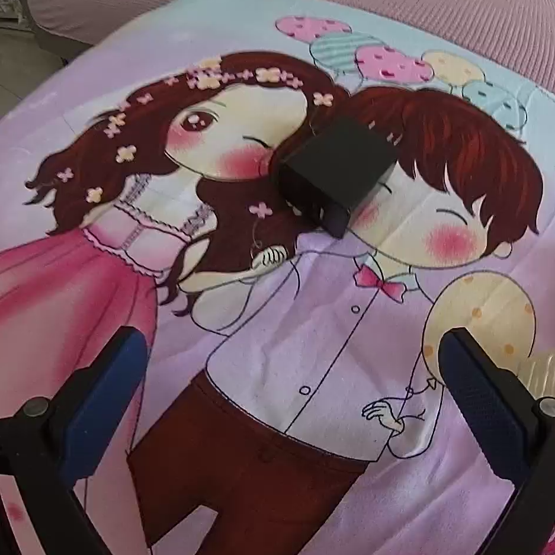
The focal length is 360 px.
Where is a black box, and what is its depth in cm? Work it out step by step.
Pixel: (337, 172)
Opposite edges: (300, 145), (368, 194)
Size in pixels = √((368 - 300)² + (194 - 145)²) = 84 px
Actual size ≈ 4.1 cm
Depth = focal length · actual size / size in pixels = 360 · 4.1 / 84 = 17.6 cm
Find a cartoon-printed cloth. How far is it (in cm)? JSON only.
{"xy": [233, 355], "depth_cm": 14.7}
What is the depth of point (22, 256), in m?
0.17
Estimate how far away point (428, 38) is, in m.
0.30
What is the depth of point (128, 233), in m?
0.18
